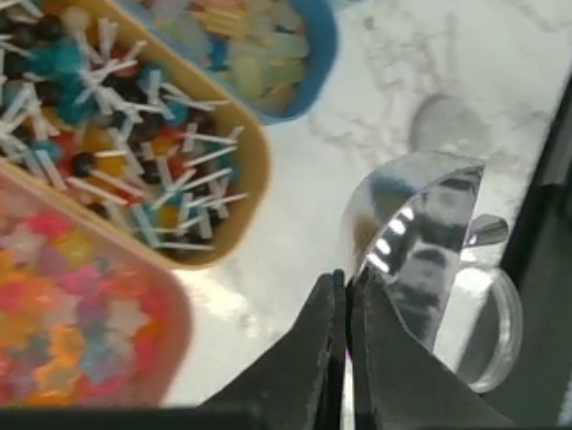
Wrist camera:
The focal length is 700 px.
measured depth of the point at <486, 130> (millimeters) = 599
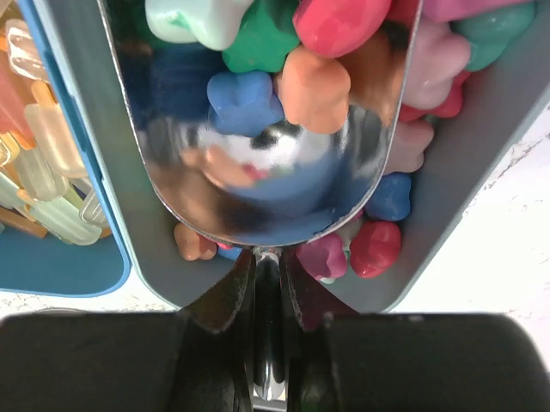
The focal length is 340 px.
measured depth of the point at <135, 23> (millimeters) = 72
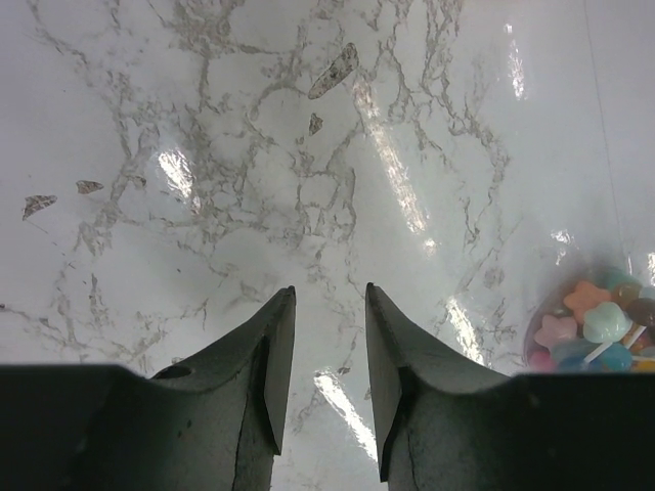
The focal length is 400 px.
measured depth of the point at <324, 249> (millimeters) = 187
